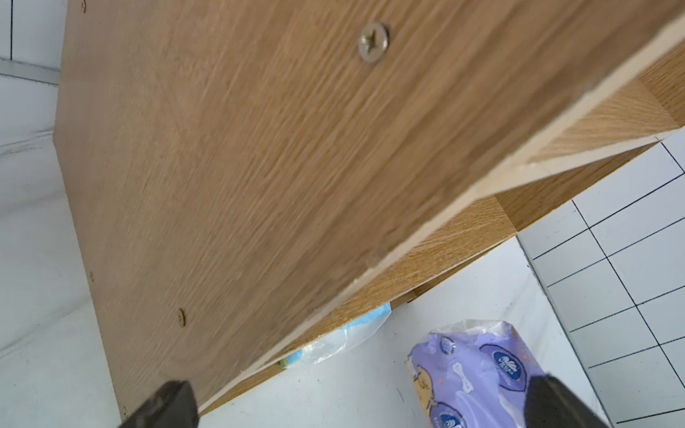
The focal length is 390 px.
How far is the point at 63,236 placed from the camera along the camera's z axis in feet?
1.055

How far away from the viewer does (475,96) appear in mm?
69

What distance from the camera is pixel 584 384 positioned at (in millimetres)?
656

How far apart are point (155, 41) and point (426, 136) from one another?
142 mm

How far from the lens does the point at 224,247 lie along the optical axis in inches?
5.79

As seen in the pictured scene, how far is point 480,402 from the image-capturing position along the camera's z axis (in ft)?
1.269

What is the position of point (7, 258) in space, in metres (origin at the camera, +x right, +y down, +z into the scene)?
(-0.250, 0.030, 0.294)

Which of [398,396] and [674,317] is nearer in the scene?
[398,396]

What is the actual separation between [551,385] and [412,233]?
0.041 m

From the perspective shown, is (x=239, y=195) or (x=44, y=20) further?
(x=44, y=20)

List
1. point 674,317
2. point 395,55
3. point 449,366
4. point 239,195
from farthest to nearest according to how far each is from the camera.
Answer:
point 674,317, point 449,366, point 239,195, point 395,55

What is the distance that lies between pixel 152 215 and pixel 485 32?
18.0 cm

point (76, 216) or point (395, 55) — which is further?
point (76, 216)

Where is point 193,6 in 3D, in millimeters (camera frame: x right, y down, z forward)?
(-55, -72, 136)

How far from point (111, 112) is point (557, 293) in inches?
30.31

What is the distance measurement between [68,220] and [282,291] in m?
0.294

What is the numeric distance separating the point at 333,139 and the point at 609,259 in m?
0.743

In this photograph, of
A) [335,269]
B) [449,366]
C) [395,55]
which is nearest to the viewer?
[395,55]

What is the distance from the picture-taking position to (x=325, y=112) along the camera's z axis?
98 millimetres

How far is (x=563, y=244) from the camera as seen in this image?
2.399 ft

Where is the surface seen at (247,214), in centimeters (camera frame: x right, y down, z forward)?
(-3.2, -0.1, 13.2)

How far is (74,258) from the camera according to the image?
0.319 m

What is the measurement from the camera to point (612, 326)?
68.3cm
